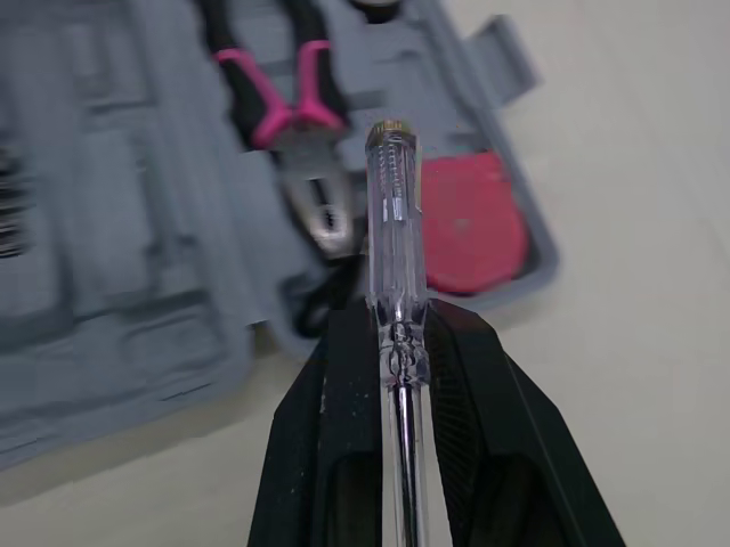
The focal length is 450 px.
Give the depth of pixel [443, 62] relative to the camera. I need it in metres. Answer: 0.206 m.
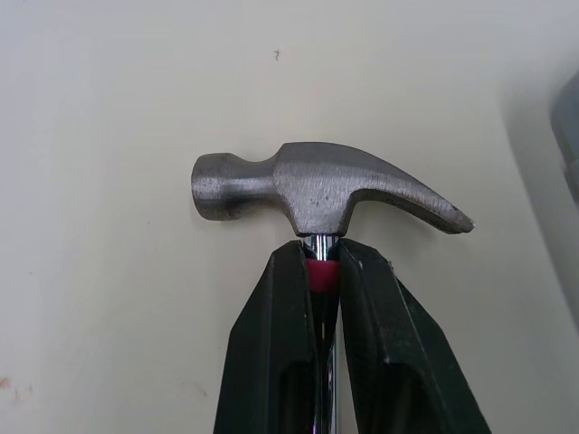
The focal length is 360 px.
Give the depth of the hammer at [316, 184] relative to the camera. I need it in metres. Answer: 0.095 m.
